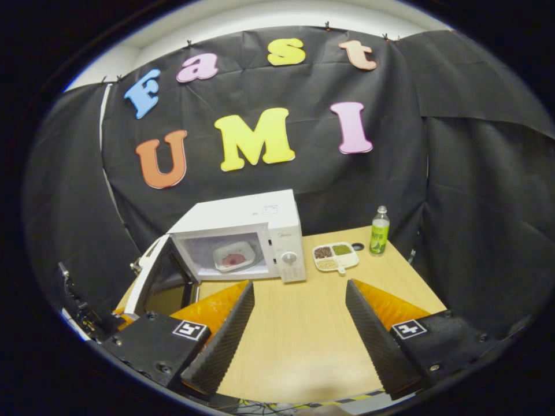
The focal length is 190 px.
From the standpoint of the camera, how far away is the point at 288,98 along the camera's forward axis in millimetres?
734

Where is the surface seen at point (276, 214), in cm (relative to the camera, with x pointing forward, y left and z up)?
(53.2, 0.3, -2.2)

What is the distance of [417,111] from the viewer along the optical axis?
674mm

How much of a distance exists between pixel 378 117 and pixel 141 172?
1282 mm

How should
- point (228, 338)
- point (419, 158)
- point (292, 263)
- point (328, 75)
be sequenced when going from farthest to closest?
point (419, 158), point (328, 75), point (292, 263), point (228, 338)

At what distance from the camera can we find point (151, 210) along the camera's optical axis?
2.829 feet

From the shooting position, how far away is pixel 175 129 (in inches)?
28.88

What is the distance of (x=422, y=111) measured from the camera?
2.149 ft

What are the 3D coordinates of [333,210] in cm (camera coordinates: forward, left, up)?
(91.6, -28.6, -1.1)

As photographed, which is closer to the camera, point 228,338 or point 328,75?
point 228,338

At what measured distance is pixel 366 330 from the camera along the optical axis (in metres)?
0.077

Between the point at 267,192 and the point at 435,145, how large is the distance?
98.6 centimetres

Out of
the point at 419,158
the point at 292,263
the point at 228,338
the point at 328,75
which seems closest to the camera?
the point at 228,338

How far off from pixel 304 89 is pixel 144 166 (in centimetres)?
92.1

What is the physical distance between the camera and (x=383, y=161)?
813 millimetres

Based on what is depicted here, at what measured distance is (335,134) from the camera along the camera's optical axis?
78.9 centimetres

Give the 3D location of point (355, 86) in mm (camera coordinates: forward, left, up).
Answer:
(676, -371, 704)

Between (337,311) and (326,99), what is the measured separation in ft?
3.213

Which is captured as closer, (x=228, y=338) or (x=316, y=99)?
(x=228, y=338)

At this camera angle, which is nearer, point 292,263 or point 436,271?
point 292,263

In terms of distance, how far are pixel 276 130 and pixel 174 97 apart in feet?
1.956

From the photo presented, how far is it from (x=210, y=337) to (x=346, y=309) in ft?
1.567

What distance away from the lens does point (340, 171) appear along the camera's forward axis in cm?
84.6
